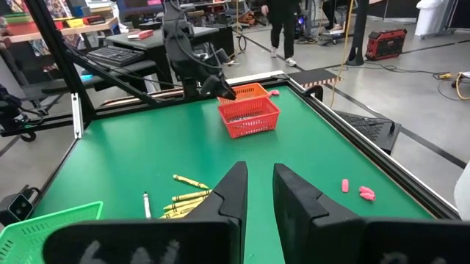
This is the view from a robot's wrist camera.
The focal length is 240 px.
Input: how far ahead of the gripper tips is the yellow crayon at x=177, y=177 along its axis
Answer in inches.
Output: The yellow crayon at x=177, y=177 is 14.3 inches ahead.
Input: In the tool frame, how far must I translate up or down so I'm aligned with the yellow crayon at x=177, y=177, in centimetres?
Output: Move the gripper 22.1 centimetres down.
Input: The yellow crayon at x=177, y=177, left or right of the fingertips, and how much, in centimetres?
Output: Best guess: 14.4 centimetres left.
